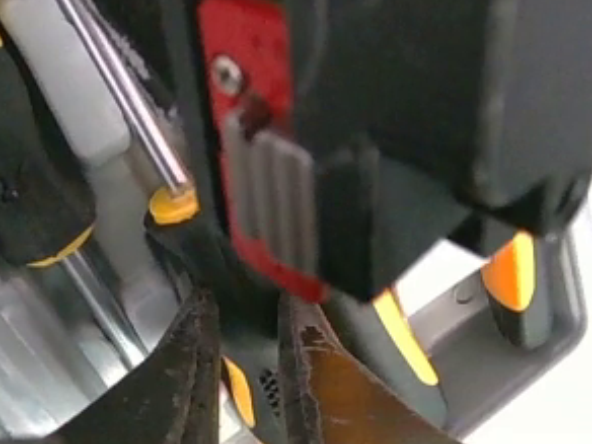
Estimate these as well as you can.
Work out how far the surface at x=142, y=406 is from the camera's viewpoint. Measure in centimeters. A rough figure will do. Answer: 9 cm
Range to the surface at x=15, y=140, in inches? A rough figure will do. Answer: 5 in
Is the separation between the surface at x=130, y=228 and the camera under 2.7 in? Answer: no
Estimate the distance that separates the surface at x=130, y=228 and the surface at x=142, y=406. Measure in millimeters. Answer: 64 mm
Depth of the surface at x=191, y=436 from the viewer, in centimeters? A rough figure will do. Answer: 8 cm
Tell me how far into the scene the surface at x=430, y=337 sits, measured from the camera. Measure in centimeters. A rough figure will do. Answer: 20 cm
